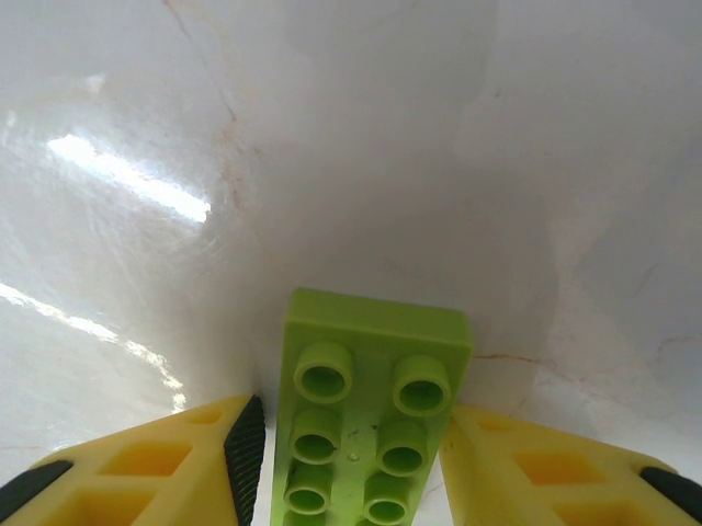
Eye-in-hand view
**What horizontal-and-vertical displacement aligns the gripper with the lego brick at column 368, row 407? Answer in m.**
0.002 m right / 0.013 m up

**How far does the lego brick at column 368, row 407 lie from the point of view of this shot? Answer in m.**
0.079 m

